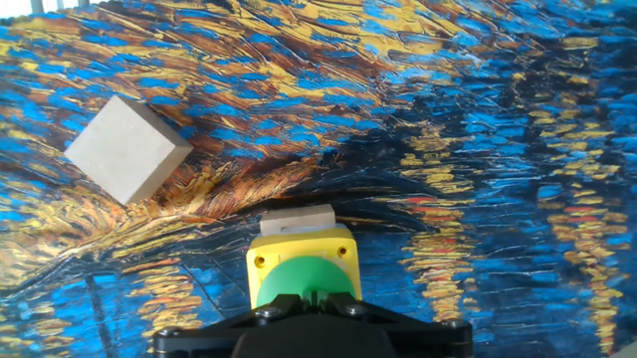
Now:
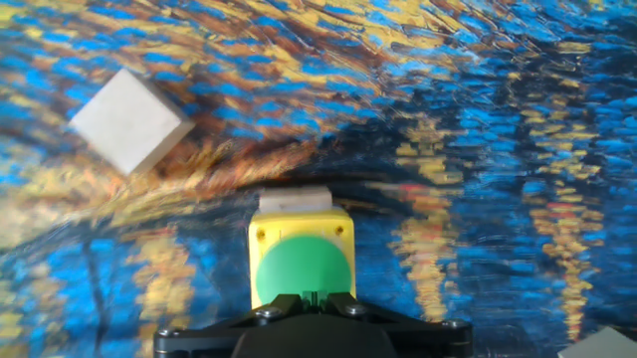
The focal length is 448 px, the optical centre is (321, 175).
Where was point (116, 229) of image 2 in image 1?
[119, 260]
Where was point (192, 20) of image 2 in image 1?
[185, 42]
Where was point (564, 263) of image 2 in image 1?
[589, 270]
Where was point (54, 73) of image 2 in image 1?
[50, 104]
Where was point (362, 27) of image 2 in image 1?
[357, 37]
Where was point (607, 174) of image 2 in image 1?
[627, 173]
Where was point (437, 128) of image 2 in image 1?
[442, 135]
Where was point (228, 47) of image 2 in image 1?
[222, 66]
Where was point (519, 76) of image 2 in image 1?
[524, 75]
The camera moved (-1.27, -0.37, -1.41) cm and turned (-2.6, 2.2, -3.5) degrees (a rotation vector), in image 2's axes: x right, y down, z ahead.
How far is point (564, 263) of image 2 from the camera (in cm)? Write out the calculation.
Same point in image 1: (589, 270)
Lens distortion: small
With the camera's turn undone = (589, 270) rotated by (2.6, -2.2, 3.5) degrees = (558, 262)
Parallax in x = 558 - 564 = -6 px, too small to triangulate
Estimated depth: about 44.1 cm
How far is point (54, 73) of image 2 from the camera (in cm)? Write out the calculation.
Same point in image 1: (50, 104)
Lens distortion: small
With the camera's turn undone = (50, 104) rotated by (2.6, -2.2, 3.5) degrees = (29, 63)
Parallax in x = 29 - 54 = -25 px
Pixels from centre = 29 - 321 = -292 px
Depth = (focal length * move right - pixels from centre * move ahead) / parallax = (448 * (-1.27) - (-292) * (-1.41)) / (-25) = (-568.96 - 411.72) / (-25) = -980.68 / (-25) = 39.2 cm
